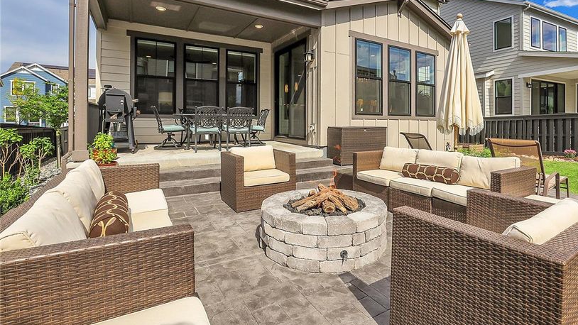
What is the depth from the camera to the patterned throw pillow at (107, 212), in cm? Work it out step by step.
Opposite edges: (110, 191), (110, 235)
Physical span across the view: about 27.1 cm
Span in the image = 235 - 191 = 44 px
Focal length: about 300 px
Distance from the camera = focal length * physical span / span in the image = 300 * 27.1 / 44 = 184.8 cm
